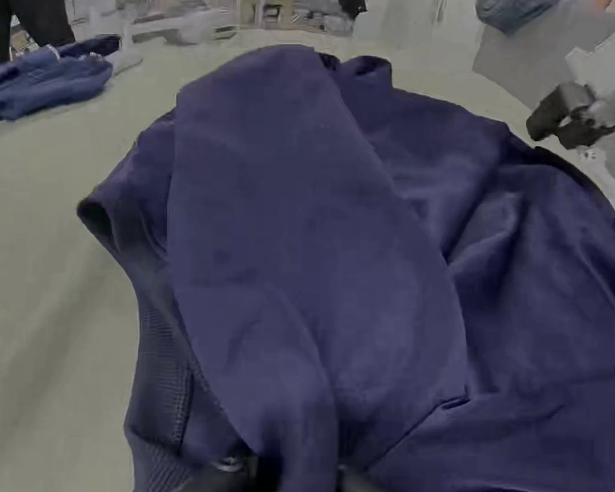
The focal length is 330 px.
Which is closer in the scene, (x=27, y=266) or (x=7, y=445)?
(x=7, y=445)

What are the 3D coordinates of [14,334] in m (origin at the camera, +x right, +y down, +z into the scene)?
(-0.174, 0.043, 0.137)

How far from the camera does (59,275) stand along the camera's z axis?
0.558 feet

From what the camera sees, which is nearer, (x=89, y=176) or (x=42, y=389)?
(x=42, y=389)

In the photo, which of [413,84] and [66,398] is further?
[413,84]

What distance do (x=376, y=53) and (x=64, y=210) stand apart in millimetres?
792

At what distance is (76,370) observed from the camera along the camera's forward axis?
0.132 metres

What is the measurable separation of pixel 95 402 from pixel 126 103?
374 mm

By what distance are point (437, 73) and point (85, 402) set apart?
91.0 cm

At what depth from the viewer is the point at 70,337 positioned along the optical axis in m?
0.144

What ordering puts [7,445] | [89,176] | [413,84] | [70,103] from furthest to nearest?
[413,84] → [70,103] → [89,176] → [7,445]

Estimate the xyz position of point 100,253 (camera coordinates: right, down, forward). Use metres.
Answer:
(-0.134, 0.000, 0.186)

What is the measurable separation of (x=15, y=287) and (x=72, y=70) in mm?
411

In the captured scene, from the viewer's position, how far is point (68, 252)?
0.184m

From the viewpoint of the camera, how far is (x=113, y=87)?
401mm

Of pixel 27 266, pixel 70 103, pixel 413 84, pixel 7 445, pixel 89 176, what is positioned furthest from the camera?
pixel 413 84

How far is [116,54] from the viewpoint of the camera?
46.7cm

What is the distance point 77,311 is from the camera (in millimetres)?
155

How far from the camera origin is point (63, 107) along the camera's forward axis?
1.151 ft

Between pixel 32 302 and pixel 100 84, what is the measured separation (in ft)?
1.220

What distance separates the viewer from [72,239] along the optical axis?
0.630 ft

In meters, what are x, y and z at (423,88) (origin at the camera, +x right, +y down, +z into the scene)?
(0.219, -0.307, 0.565)

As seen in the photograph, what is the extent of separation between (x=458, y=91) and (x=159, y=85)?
588 mm
